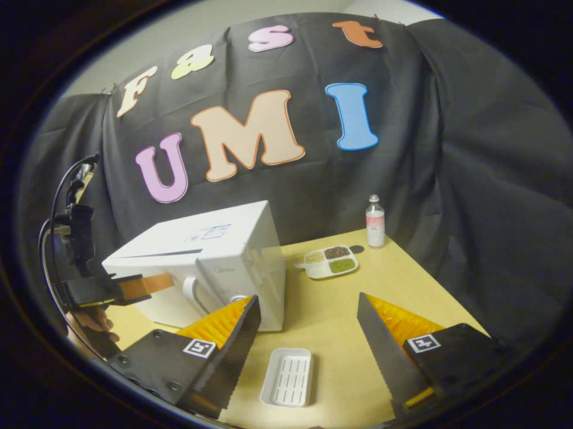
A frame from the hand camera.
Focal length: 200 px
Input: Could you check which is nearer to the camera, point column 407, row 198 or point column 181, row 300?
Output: Point column 181, row 300 is in front.
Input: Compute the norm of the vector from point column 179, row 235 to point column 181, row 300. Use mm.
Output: Roughly 167 mm in a straight line.
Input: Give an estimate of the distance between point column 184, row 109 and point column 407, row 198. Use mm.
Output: They're about 991 mm apart.
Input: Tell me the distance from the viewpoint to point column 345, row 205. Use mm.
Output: The depth is 693 mm.
